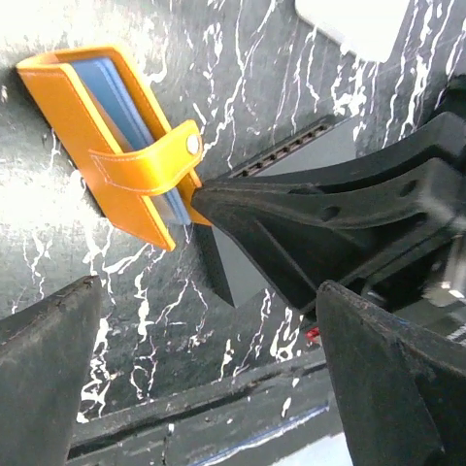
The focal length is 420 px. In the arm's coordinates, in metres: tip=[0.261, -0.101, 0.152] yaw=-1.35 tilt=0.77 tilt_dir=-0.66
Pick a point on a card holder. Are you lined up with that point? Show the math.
Card holder: pixel (137, 155)
Where the gripper would land if lowered straight down: (68, 190)
Gap right in the image ≈ 0.005 m
Gap up in the image ≈ 0.036 m
Image right, in the arm's axes = (cos(yaw), sin(yaw)) = (cos(-1.35), sin(-1.35)) = (0.219, -0.976)
Image up, in the arm's axes = (-sin(yaw), cos(yaw)) = (0.976, 0.219)
Move = gap right × image right + gap up × image up = 0.005 × (0.219, -0.976) + 0.036 × (0.976, 0.219) = (0.036, 0.003) m
New position = tip + move = (0.261, -0.101) + (0.036, 0.003) = (0.297, -0.098) m
Distance to move = √(0.036² + 0.003²) = 0.036 m
Lined up (within 0.02 m)? 0.036 ≥ 0.02, so no
